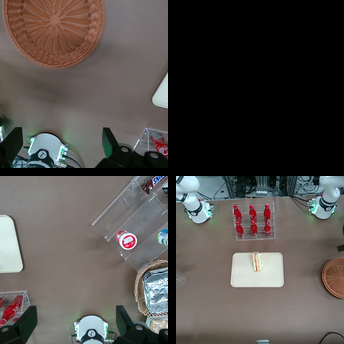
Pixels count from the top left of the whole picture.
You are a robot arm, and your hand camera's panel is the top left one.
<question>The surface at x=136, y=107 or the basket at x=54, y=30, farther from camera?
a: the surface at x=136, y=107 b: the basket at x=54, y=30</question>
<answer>a</answer>
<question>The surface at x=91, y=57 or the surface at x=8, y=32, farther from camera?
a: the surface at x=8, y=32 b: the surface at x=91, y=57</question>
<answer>b</answer>
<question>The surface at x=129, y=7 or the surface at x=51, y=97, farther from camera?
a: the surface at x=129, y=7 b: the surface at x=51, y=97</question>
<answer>b</answer>
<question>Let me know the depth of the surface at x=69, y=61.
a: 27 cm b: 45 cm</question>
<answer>b</answer>
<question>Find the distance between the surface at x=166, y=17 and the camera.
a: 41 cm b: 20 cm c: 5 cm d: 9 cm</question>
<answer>a</answer>
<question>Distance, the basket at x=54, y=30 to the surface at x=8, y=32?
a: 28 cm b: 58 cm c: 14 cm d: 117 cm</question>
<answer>c</answer>
